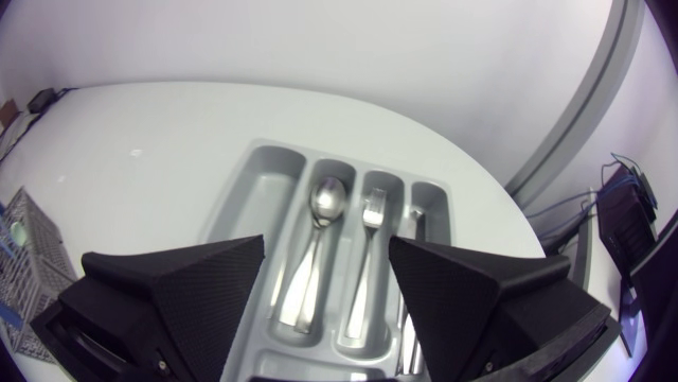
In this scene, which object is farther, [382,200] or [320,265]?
[382,200]

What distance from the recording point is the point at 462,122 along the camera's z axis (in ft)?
1.84

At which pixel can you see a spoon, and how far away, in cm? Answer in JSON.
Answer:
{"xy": [325, 202], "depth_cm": 30.9}

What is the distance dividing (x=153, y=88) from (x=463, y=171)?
777 mm

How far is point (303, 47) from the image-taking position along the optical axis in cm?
46.7

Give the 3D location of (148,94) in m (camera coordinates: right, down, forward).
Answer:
(-0.470, -0.218, 0.470)

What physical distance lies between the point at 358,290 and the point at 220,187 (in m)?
0.24

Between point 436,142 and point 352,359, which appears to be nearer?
point 352,359

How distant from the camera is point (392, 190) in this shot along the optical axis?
1.055ft

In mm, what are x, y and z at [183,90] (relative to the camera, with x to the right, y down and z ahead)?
(-358, -216, 487)

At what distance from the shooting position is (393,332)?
193mm

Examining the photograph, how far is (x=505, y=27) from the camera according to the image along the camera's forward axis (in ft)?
1.11

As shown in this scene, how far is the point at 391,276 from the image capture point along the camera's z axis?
25.5cm

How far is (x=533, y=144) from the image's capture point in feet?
1.82

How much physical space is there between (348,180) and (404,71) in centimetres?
32.5

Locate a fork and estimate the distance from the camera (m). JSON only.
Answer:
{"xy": [370, 207], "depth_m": 0.327}

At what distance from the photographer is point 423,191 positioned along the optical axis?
12.71 inches

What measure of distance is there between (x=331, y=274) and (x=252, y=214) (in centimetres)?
12.9

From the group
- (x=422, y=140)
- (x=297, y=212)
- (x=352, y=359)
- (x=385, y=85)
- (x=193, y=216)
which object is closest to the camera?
(x=352, y=359)
